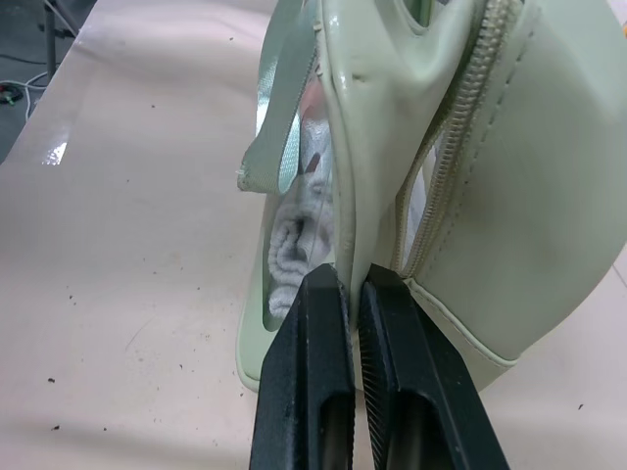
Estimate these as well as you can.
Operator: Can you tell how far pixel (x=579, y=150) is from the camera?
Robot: 7.4 centimeters
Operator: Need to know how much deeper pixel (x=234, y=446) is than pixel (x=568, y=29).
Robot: 8.7 centimeters
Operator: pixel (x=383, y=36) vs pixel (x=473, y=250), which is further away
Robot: pixel (x=473, y=250)
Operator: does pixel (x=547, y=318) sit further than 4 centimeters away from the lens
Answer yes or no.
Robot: yes
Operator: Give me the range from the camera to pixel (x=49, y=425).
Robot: 14.9 centimeters
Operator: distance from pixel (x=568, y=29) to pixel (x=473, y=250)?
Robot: 4.7 centimeters
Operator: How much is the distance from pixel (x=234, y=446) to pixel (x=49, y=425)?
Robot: 7.2 centimeters
